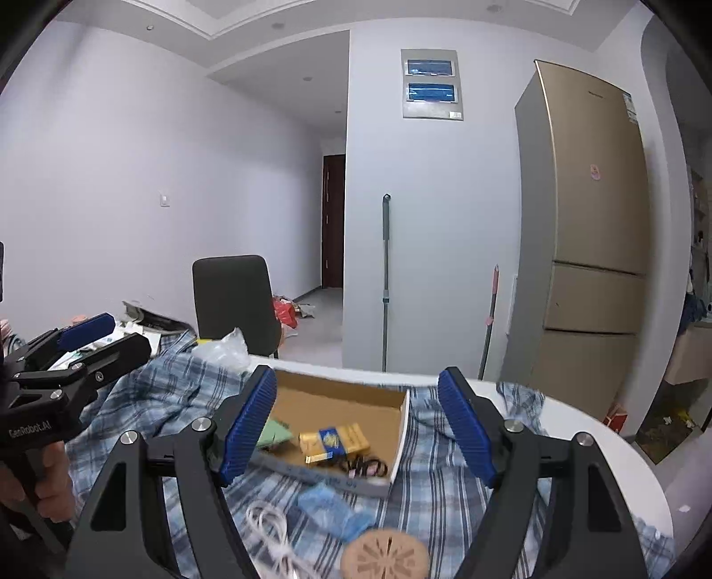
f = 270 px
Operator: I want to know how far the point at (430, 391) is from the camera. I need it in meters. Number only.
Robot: 0.5
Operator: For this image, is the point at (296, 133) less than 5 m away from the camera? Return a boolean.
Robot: true
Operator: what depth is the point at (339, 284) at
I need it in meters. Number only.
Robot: 4.4
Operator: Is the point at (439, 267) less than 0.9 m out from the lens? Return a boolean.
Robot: false
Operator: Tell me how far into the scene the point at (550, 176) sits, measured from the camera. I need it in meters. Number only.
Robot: 0.7
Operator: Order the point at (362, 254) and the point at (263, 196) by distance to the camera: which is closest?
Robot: point at (362, 254)
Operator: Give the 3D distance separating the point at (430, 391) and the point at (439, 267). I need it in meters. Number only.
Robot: 1.0
